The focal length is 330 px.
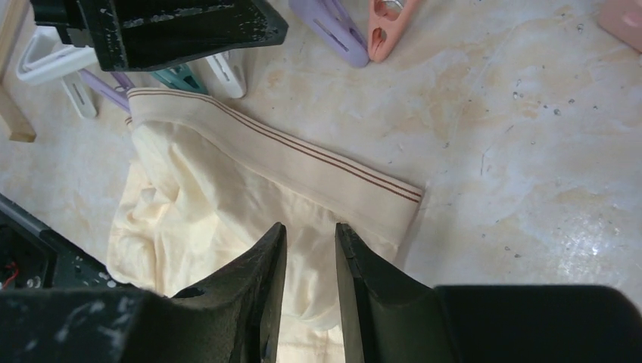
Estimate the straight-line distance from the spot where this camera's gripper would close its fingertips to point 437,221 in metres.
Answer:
0.079

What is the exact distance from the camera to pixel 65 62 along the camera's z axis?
0.260 m

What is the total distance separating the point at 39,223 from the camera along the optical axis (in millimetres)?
386

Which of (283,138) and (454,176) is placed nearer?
(454,176)

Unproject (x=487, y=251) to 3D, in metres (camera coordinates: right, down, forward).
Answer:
(0.089, 0.036, 0.174)

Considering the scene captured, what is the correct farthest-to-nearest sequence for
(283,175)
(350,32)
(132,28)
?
(283,175), (350,32), (132,28)

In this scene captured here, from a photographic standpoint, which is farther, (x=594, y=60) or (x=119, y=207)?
(x=119, y=207)

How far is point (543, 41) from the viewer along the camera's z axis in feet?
0.552

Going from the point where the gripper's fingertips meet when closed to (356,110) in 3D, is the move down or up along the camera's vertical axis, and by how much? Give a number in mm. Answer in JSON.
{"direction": "up", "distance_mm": 68}

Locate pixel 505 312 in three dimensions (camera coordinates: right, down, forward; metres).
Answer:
(0.019, 0.013, 0.033)

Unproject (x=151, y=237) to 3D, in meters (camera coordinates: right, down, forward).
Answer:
(-0.147, 0.047, 0.282)

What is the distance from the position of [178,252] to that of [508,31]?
275 millimetres

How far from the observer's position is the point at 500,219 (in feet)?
0.565

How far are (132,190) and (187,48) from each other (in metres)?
0.203

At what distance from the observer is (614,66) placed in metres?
0.155

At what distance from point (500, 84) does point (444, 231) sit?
0.086 metres

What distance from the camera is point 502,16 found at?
6.99 inches

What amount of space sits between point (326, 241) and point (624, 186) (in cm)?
15.1

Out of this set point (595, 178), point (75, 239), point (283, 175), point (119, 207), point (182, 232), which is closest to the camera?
point (595, 178)

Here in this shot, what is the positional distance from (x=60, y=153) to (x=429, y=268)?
1.354ft

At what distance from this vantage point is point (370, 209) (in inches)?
8.03

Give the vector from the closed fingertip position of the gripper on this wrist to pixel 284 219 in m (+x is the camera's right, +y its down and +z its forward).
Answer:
(-0.021, 0.004, 0.070)

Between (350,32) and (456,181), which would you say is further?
(350,32)

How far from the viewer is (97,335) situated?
3.1 centimetres

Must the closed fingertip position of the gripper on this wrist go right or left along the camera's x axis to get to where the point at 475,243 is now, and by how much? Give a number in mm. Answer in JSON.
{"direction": "right", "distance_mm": 87}

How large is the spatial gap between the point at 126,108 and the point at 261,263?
265 mm

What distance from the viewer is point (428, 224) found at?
0.618ft
